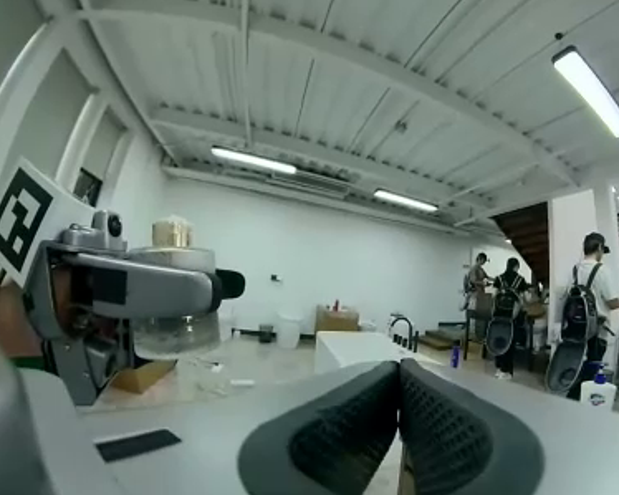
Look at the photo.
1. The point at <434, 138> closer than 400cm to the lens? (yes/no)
yes
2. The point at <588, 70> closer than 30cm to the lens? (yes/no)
no
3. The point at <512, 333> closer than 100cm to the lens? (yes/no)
no
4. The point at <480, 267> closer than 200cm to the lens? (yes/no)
no
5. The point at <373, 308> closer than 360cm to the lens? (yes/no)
no
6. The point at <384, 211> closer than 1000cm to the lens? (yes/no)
yes
